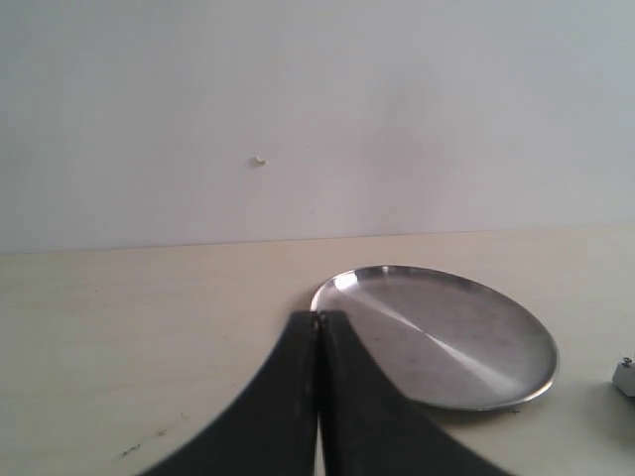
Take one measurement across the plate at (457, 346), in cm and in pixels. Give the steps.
Physical span ≈ 25.6 cm
Edges: (313, 297), (554, 377)
Span in the image = √((554 - 313)² + (377 - 297)²) = 254 px
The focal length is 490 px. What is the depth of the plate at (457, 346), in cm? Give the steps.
Depth = focal length · physical span / span in the image = 490 · 25.6 / 254 = 49.4 cm
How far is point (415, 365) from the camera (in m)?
0.481
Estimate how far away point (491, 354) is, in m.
0.506
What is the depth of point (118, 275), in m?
0.617
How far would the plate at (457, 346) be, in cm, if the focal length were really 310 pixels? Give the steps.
Depth = focal length · physical span / span in the image = 310 · 25.6 / 254 = 31.2 cm
